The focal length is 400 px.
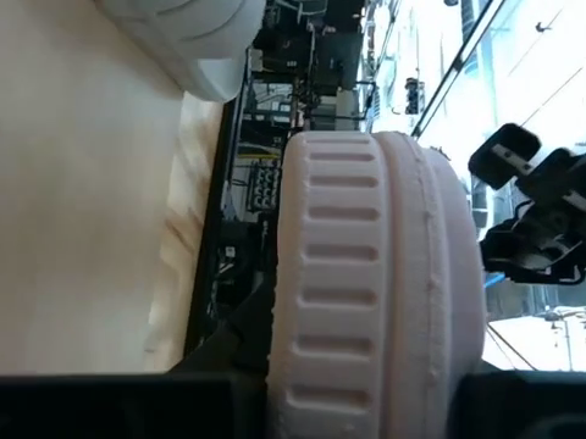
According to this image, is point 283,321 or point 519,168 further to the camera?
point 519,168

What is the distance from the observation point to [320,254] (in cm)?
6.5

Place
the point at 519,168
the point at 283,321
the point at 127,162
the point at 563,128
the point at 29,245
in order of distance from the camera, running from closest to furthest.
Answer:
the point at 283,321 → the point at 29,245 → the point at 127,162 → the point at 519,168 → the point at 563,128

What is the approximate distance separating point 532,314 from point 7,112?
3.535 metres

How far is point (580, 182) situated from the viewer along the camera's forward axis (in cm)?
33.6

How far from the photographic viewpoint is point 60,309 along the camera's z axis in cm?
16.1

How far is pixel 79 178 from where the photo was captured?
16.9 centimetres

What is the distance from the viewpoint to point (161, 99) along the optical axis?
0.259 meters

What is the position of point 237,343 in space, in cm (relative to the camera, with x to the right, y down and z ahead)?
(-1.0, 2.1, 6.7)

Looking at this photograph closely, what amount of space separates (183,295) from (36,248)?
15.73 inches

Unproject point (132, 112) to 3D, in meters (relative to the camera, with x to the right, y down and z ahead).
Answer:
(-0.090, -0.060, 0.217)

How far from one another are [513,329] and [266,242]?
3.288m

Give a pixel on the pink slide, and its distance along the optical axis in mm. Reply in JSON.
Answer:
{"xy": [361, 365], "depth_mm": 58}

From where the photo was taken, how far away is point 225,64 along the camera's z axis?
29.7 cm

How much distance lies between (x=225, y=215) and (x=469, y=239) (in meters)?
0.586

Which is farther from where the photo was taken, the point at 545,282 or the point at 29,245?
the point at 545,282

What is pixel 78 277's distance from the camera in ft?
0.572

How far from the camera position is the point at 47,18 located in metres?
0.138
